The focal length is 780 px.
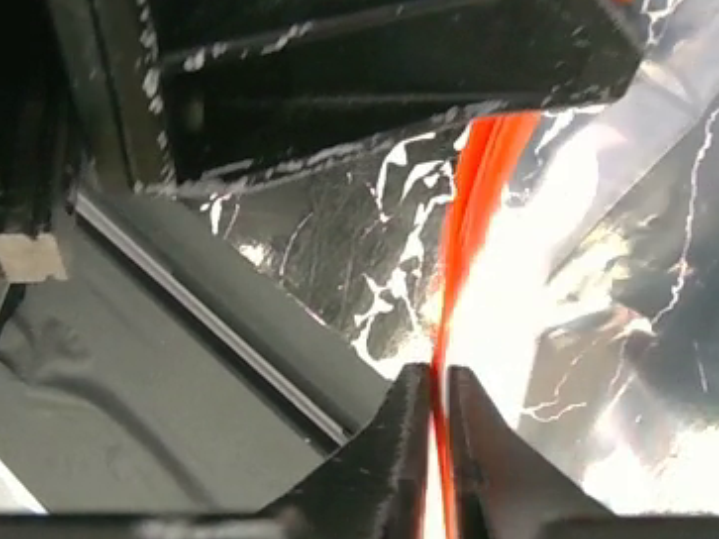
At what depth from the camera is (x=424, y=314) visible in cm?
26.2

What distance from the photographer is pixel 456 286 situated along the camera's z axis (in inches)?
5.27

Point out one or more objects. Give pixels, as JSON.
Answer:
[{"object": "zipper", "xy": [488, 197]}]

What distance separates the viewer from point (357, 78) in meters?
0.115

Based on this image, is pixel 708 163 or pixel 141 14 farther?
pixel 708 163

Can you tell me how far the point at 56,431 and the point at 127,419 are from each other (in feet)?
0.147

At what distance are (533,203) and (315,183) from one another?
82mm

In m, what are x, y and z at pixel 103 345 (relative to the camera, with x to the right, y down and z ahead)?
(-0.107, 0.032, 0.340)

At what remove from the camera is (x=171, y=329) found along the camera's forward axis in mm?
322

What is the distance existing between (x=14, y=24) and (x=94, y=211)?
25.3 cm

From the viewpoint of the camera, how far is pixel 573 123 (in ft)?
0.762

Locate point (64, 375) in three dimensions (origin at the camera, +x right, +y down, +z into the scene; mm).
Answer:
(-128, 46, 353)

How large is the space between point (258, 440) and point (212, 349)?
40 millimetres

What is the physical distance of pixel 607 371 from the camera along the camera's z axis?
0.231m

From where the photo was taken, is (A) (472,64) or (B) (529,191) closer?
(A) (472,64)

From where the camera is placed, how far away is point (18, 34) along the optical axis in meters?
0.101

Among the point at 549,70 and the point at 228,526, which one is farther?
the point at 549,70

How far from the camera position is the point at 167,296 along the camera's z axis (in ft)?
1.061
